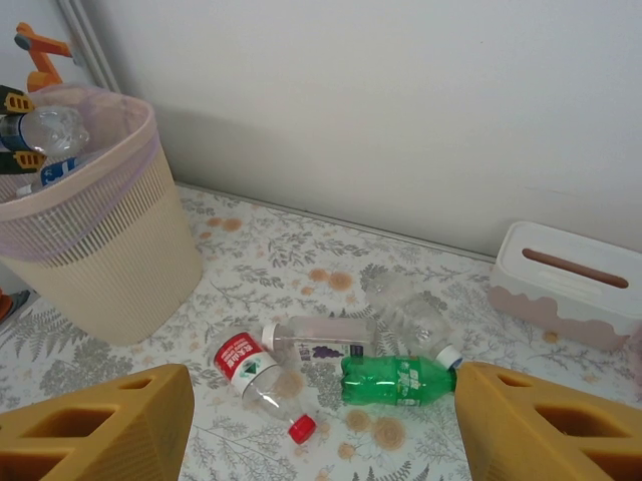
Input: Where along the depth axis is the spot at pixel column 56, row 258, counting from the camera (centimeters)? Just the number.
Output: 45.5
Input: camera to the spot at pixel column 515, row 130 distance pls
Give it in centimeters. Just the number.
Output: 56.0
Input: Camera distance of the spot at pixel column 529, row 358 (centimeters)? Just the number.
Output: 54.2
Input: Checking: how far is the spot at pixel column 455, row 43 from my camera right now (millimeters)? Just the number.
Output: 516
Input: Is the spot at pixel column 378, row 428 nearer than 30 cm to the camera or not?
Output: no
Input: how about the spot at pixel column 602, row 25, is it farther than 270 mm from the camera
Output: yes
